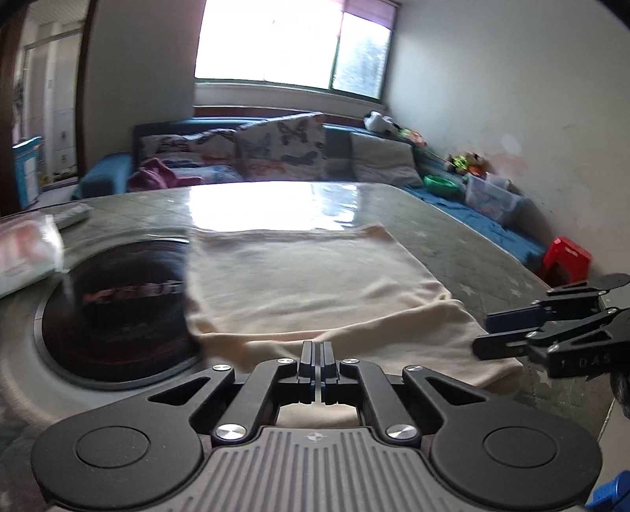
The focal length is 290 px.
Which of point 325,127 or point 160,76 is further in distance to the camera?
point 325,127

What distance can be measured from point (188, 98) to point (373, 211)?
1769 millimetres

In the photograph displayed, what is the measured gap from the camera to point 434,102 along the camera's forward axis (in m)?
2.303

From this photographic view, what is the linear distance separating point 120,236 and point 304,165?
1705 mm

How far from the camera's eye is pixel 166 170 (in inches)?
52.32

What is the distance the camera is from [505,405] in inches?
2.48

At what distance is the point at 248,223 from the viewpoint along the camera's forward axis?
0.429 m

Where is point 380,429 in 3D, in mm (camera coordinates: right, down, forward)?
(15, 36, 63)

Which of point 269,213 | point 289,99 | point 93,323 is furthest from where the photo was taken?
point 289,99

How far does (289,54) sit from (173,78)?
1371 mm

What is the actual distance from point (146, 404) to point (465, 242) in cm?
55.0

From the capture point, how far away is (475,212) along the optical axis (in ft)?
6.095

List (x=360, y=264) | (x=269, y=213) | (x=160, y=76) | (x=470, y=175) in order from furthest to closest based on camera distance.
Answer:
1. (x=470, y=175)
2. (x=160, y=76)
3. (x=269, y=213)
4. (x=360, y=264)

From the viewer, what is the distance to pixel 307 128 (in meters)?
1.829

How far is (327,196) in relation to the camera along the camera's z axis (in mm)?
590

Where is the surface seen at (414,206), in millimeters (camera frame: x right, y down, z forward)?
(219, -165, 632)

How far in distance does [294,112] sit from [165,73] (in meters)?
1.187

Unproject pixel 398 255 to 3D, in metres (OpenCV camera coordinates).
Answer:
(0.111, -0.032, 0.396)

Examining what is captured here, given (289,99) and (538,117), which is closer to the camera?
(538,117)

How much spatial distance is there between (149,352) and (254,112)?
7.636ft

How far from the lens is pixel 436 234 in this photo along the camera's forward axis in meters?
0.505

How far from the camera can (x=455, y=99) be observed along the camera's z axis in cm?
207.6

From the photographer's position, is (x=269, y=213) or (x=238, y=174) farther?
(x=238, y=174)
